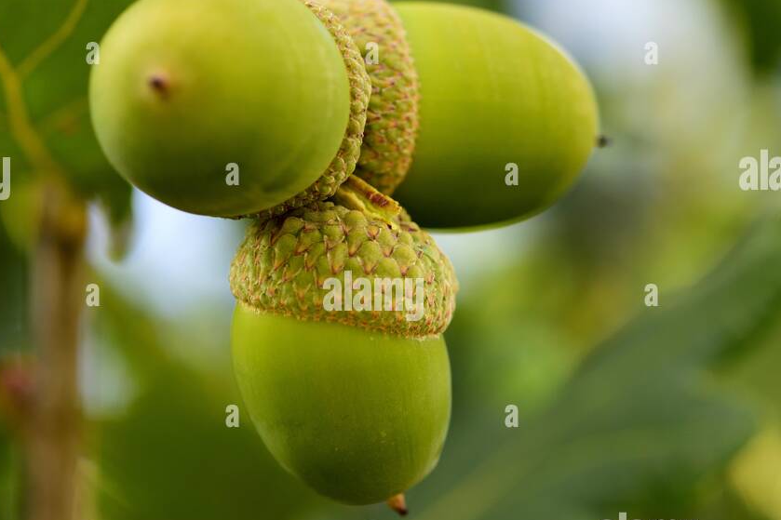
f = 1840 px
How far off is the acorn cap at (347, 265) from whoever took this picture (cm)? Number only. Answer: 11.9
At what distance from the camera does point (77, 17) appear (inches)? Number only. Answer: 5.5
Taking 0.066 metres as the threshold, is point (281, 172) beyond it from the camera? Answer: Yes
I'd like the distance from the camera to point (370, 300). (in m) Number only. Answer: 0.120
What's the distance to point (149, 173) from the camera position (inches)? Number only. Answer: 4.3
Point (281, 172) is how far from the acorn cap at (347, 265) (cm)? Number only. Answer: 1.0
